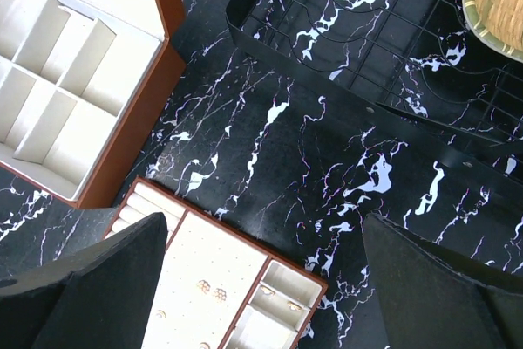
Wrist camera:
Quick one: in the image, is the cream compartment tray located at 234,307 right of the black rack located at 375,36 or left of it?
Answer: left
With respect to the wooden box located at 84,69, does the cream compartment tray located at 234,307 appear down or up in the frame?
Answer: down
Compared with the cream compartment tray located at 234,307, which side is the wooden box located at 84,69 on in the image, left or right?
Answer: left
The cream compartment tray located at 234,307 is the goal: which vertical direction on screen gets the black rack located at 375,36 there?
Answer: down
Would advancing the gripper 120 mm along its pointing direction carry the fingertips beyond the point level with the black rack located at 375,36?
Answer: no
